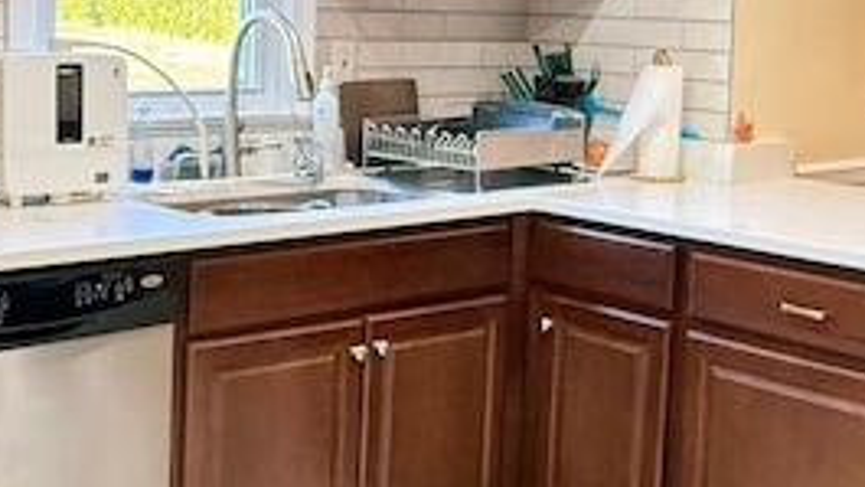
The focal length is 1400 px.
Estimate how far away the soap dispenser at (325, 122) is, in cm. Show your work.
Endpoints: (319, 69), (331, 174)
Physical size ≈ 26.6 cm
Size in pixels = √((331 - 319)² + (174 - 69)²) = 106 px
Distance from the camera = focal length · physical size / size in pixels = 1400 · 26.6 / 106 = 351.3 cm
